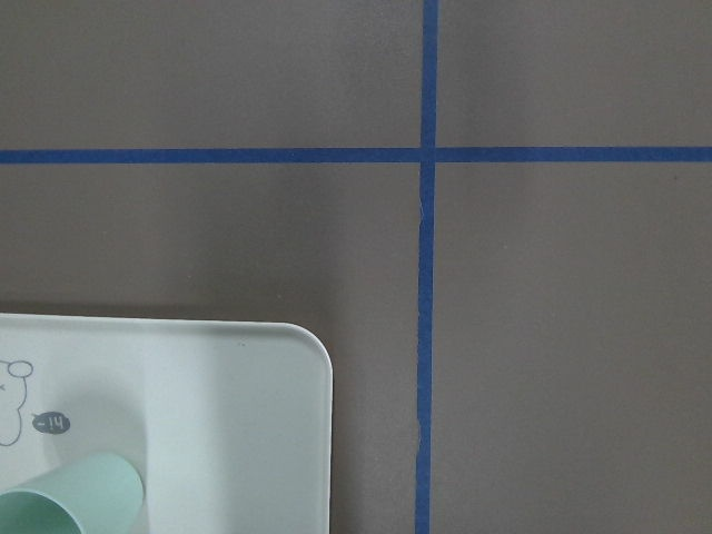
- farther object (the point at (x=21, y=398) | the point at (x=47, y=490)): The point at (x=21, y=398)
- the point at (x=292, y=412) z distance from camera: 14.1 in
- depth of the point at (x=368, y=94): 13.9 in
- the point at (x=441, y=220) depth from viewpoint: 13.9 in
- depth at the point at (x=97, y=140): 14.4 in
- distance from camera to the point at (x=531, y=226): 13.7 in
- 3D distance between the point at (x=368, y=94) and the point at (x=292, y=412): 8.9 in
